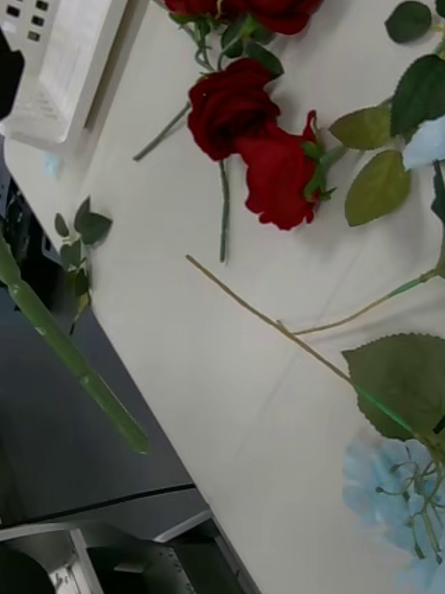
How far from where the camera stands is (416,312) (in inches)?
15.86

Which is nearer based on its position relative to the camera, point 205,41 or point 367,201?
point 367,201

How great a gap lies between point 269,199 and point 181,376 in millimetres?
265

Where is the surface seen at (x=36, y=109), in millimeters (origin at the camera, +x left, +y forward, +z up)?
(287, 858, 290)

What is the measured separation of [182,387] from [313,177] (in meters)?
0.296

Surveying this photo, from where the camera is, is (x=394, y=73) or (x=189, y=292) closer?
(x=394, y=73)

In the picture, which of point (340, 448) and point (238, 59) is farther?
point (238, 59)

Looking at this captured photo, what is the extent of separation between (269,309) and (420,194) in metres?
0.178

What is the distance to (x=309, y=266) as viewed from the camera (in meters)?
0.485

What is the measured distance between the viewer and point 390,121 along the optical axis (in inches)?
16.20

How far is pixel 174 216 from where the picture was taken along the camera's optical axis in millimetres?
649

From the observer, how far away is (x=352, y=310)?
44.7cm

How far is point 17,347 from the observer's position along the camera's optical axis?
303.8cm

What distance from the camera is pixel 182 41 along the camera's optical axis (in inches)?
25.63

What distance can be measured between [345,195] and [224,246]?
15.6 centimetres

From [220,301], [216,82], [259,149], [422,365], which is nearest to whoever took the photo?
[422,365]

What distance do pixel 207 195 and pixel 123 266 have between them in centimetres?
19.4

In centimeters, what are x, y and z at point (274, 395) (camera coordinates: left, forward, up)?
(-4.9, 51.0, -9.3)

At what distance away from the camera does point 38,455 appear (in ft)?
9.070

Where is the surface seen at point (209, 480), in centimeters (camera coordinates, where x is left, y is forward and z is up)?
(1.4, 58.1, -19.8)

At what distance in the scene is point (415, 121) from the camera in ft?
1.313

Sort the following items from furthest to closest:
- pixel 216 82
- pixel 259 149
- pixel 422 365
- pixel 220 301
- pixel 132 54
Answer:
1. pixel 132 54
2. pixel 220 301
3. pixel 216 82
4. pixel 259 149
5. pixel 422 365

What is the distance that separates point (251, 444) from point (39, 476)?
252.9 cm
